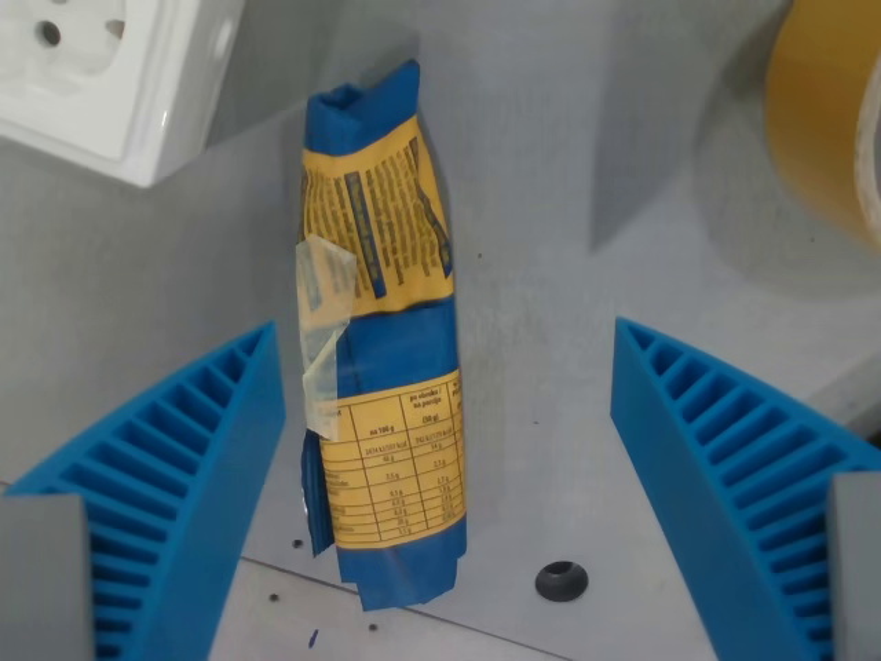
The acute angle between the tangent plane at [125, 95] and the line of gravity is 88 degrees.
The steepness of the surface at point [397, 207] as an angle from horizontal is 32 degrees.
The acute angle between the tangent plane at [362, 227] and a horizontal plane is 13 degrees.
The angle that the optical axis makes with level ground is 65 degrees.
